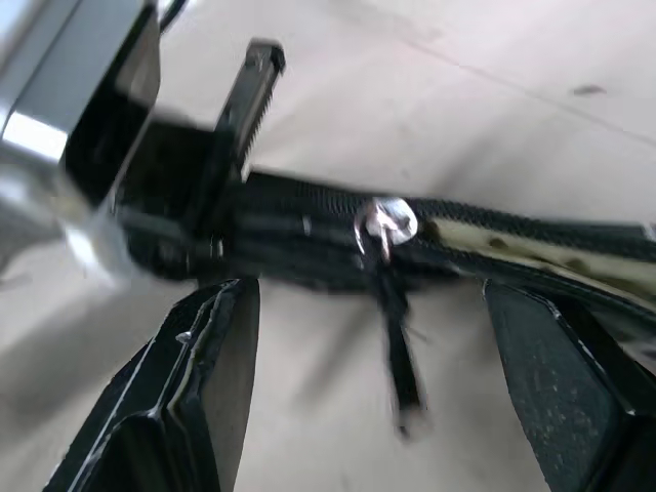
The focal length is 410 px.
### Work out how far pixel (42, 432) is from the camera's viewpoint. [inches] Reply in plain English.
Pixel (42, 432) is at a depth of 8.5 inches.

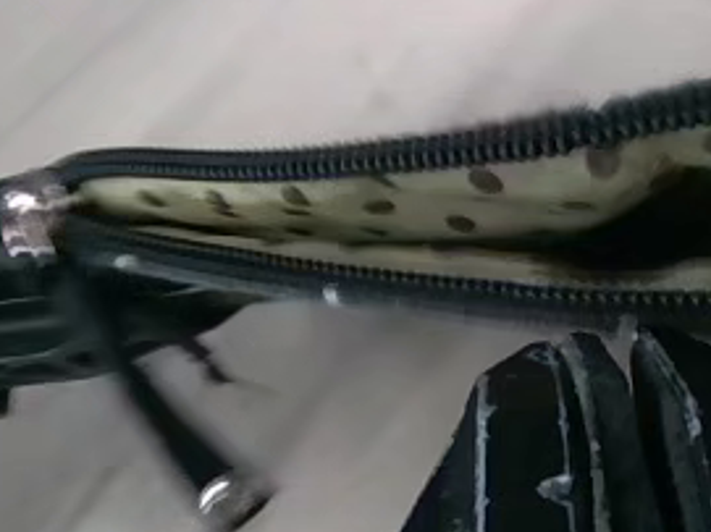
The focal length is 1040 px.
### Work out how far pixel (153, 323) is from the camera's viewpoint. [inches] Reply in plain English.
Pixel (153, 323) is at a depth of 6.8 inches.

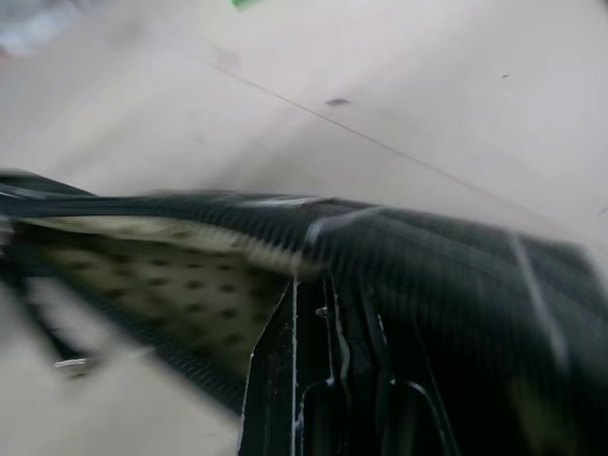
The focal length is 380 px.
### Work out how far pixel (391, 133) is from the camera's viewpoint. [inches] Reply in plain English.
Pixel (391, 133) is at a depth of 8.3 inches.

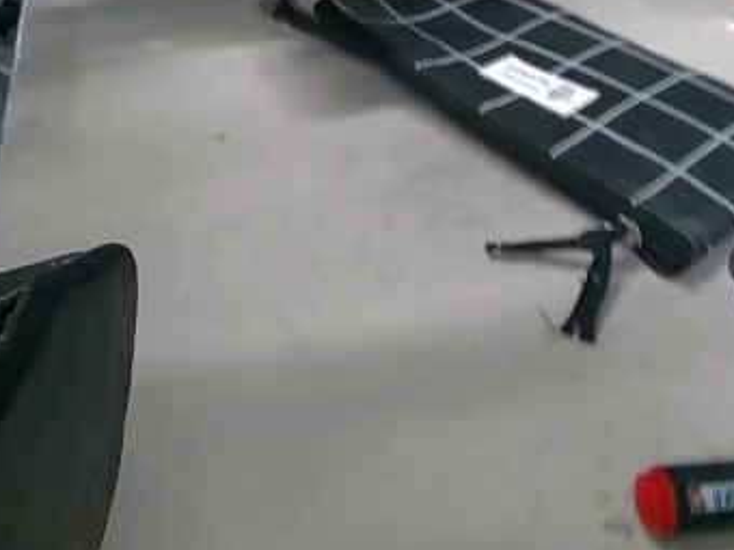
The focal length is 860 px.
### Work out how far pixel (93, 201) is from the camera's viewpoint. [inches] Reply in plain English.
Pixel (93, 201) is at a depth of 13.2 inches.

